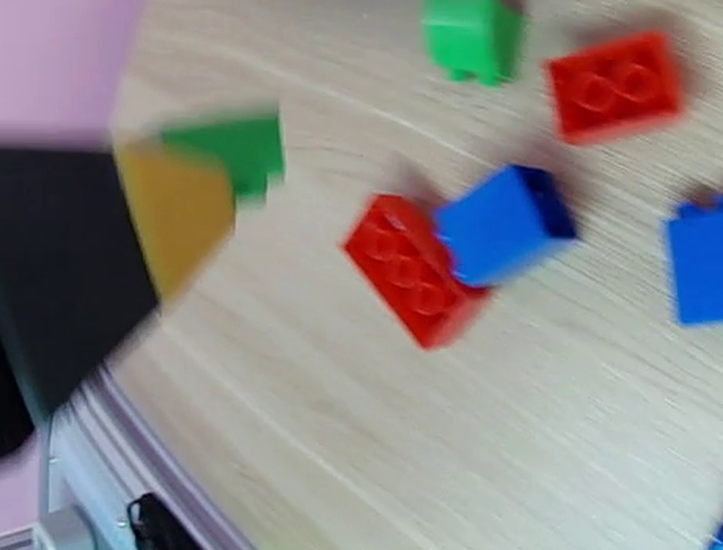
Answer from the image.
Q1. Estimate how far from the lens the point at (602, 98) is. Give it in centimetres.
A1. It's 22.1 cm away.

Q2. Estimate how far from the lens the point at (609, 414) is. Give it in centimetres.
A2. It's 24.3 cm away.

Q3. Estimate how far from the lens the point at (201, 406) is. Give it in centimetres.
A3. It's 42.4 cm away.

